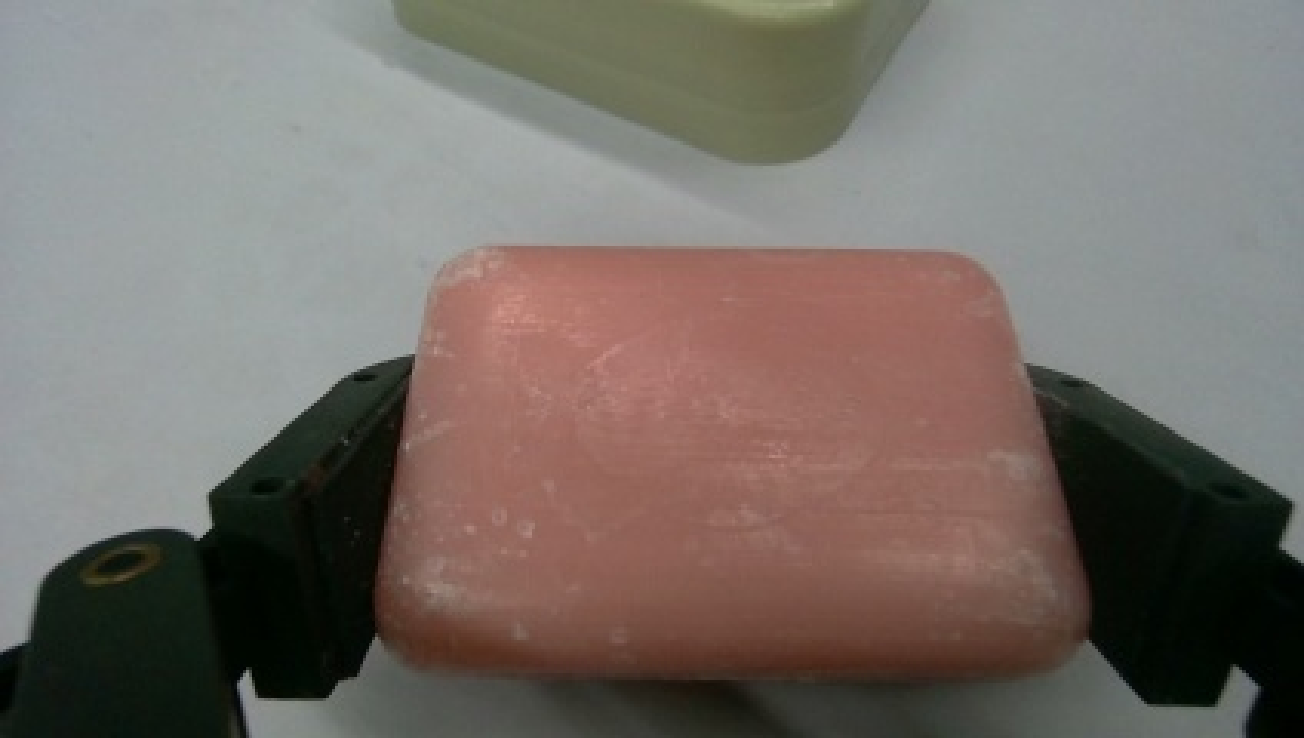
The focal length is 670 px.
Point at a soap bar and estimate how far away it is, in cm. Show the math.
Pixel: (727, 484)
Opposite edges: (399, 459), (1054, 466)
Apparent size = sqrt((1054 - 399)**2 + (466 - 459)**2) = 655 px
Physical size ~ 7.2 cm
Depth = focal length * physical size / apparent size = 670 * 7.2 / 655 = 7.4 cm
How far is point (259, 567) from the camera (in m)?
0.064
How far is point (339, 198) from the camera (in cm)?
14.2
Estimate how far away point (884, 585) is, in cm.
6.6
